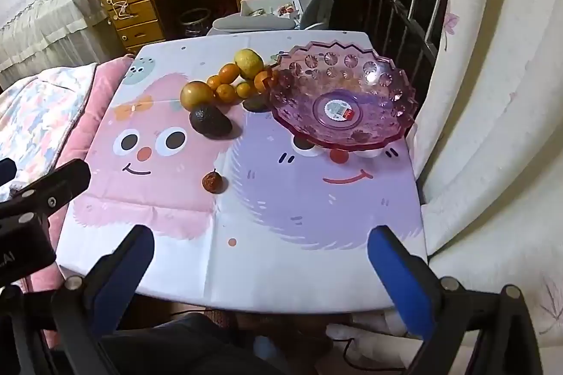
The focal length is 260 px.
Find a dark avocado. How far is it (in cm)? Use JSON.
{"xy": [206, 118], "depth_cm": 46.0}
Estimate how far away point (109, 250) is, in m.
0.383
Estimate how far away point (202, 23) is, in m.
1.607
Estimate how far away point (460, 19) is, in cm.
19.0
